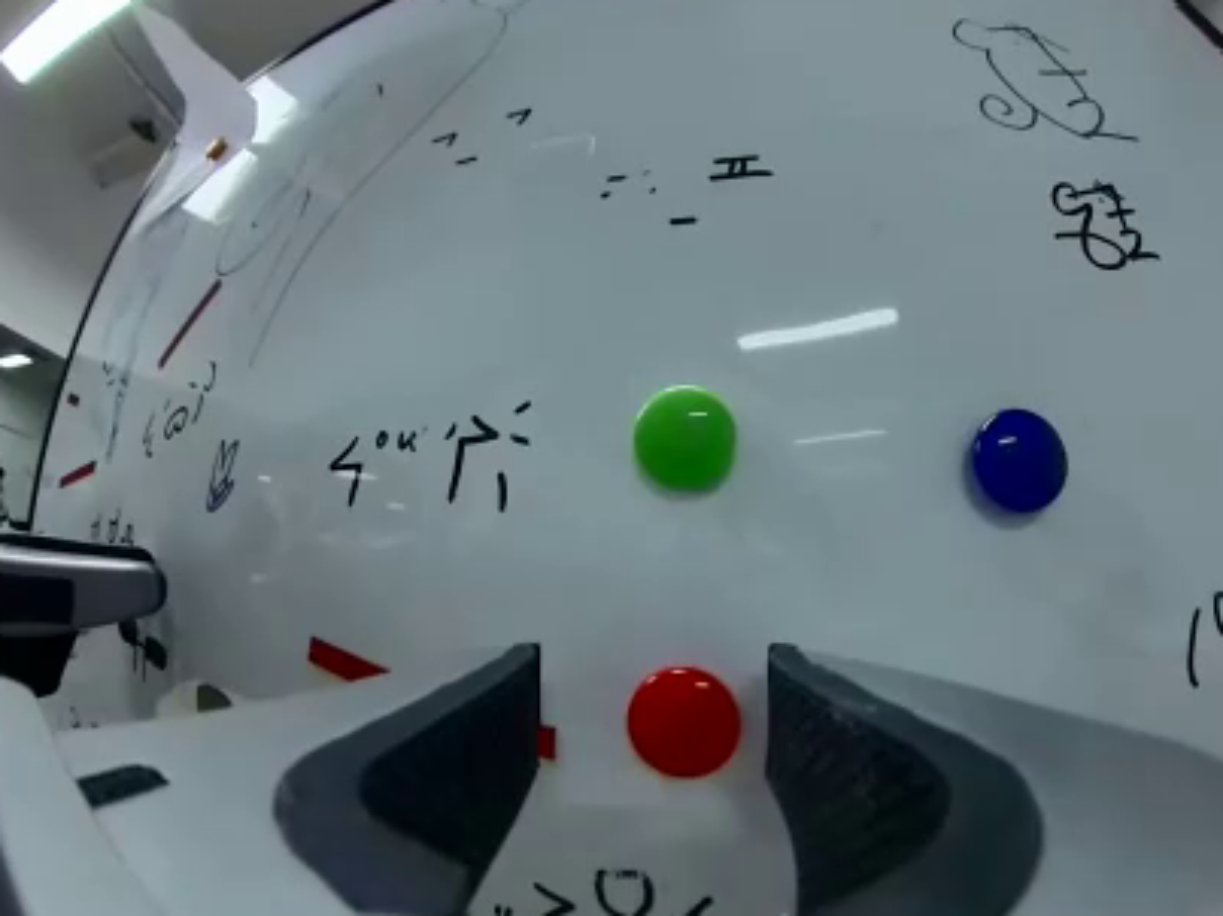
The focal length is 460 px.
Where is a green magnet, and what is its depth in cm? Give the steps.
Pixel: (684, 441)
Endpoints: (685, 386), (685, 492)
Span in pixels = 492 − 386 = 106 px
Real span ≈ 3.0 cm
Depth = focal length × real span ÷ span in pixels = 460 × 3.0 ÷ 106 = 13.0 cm
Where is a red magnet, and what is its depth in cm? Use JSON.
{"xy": [684, 717], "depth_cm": 11.0}
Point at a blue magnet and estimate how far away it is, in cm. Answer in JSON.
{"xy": [1021, 459], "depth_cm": 10.6}
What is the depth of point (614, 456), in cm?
13.8
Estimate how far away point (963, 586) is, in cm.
10.6
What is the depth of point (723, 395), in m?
0.137
